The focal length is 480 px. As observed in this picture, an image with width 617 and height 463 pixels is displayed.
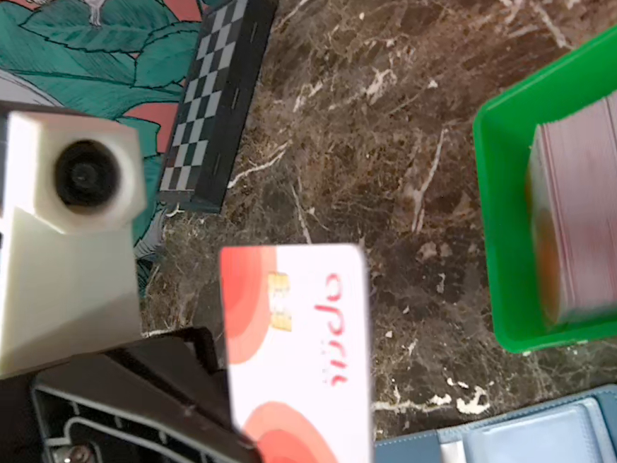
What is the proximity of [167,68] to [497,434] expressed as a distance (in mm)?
699

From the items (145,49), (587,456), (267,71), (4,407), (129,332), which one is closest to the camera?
(4,407)

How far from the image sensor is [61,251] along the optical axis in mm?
143

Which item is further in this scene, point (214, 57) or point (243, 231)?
point (214, 57)

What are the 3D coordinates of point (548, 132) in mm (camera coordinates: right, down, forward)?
(113, -42, 224)

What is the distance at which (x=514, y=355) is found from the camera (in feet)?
0.824

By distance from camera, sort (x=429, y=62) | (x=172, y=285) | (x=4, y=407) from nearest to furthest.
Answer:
1. (x=4, y=407)
2. (x=429, y=62)
3. (x=172, y=285)

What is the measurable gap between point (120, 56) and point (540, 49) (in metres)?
0.606

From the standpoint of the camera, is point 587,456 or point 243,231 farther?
point 243,231

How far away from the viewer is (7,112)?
0.459ft

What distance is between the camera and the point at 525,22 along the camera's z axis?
0.316 metres

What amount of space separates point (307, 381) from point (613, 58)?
0.225 metres

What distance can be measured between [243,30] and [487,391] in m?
0.477

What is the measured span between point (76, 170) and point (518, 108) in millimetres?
217

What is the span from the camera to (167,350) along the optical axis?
0.148m

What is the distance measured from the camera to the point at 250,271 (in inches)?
4.06

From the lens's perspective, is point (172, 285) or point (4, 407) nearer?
point (4, 407)

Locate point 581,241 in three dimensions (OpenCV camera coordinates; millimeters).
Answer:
(117, 4, 196)

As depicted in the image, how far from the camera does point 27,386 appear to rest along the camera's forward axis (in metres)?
0.133

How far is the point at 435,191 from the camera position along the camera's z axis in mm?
330

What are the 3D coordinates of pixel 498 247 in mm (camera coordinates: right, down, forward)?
(98, 8, 239)

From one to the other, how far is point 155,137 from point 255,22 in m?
0.253

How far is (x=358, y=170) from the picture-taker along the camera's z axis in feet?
1.320
